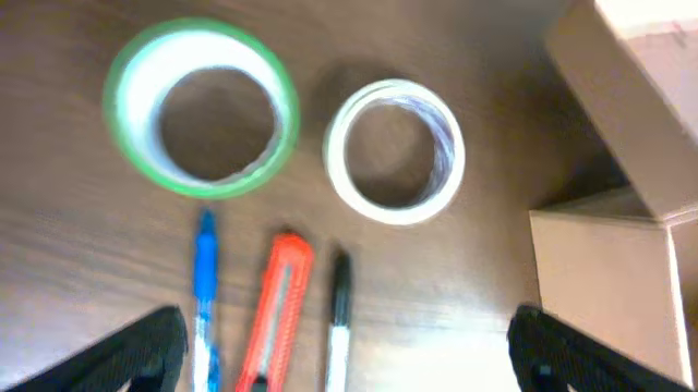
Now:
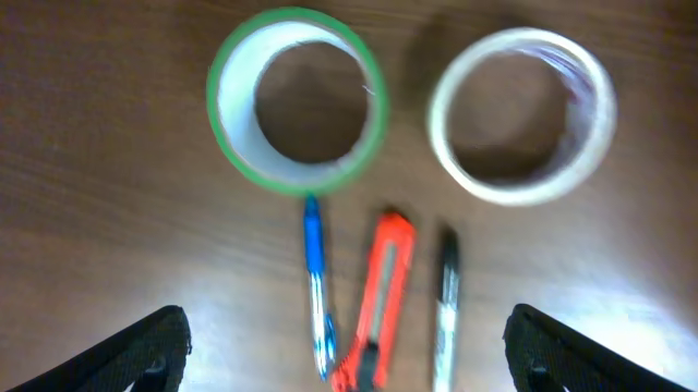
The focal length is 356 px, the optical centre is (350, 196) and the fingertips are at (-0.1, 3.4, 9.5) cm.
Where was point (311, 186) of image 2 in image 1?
[213, 190]
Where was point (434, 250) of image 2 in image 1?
[327, 272]
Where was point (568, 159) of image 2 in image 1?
[437, 187]
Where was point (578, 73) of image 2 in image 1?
[441, 124]
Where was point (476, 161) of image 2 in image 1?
[367, 186]
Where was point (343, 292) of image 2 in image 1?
[232, 321]
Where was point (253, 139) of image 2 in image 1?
[153, 144]
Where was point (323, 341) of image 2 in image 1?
[205, 380]
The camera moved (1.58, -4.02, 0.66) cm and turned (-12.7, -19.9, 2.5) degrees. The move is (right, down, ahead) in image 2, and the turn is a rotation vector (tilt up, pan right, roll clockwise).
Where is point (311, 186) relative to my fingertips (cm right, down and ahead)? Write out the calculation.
In image 1: (213, 190)
Lens distortion: small
Corrected for the turn = (213, 190) rotated by (12.7, 19.9, -2.5) degrees = (340, 115)
Disparity in y = 115 − 186 = -71 px
Pixels from centre = 115 − 196 = -81 px
Depth = (focal length × move down − pixels from centre × move ahead) / disparity = (356 × (-4.02) − (-81) × 0.66) / (-71) = (-1431.12 − (-53.46)) / (-71) = -1377.66 / (-71) = 19.4 cm
Right of the camera = (x − centre x) × depth / focal length = (311 − 350) × 19.4 / 356 = -2.1 cm
Down from the camera = (y − centre y) × depth / focal length = (186 − 196) × 19.4 / 356 = -0.5 cm
From the fingertips = (right, down, depth) − fingertips = (-2.1, -0.5, 19.4) − (-0.1, 3.4, 9.5) = (-2.0, -3.9, 9.9) cm
Between the fingers? no
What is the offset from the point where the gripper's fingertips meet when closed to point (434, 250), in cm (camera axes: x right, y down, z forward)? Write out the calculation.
In image 1: (327, 272)
Lens distortion: small
Corrected for the turn = (327, 272) rotated by (12.7, 19.9, -2.5) degrees = (455, 191)
Disparity in y = 191 − 250 = -59 px
Pixels from centre = 191 − 196 = -5 px
Depth = (focal length × move down − pixels from centre × move ahead) / disparity = (356 × (-4.02) − (-5) × 0.66) / (-59) = (-1431.12 − (-3.3)) / (-59) = -1427.82 / (-59) = 24.2 cm
Right of the camera = (x − centre x) × depth / focal length = (434 − 350) × 24.2 / 356 = 5.7 cm
Down from the camera = (y − centre y) × depth / focal length = (250 − 196) × 24.2 / 356 = 3.7 cm
From the fingertips = (right, down, depth) − fingertips = (5.7, 3.7, 24.2) − (-0.1, 3.4, 9.5) = (5.8, 0.3, 14.7) cm
Between the fingers? no
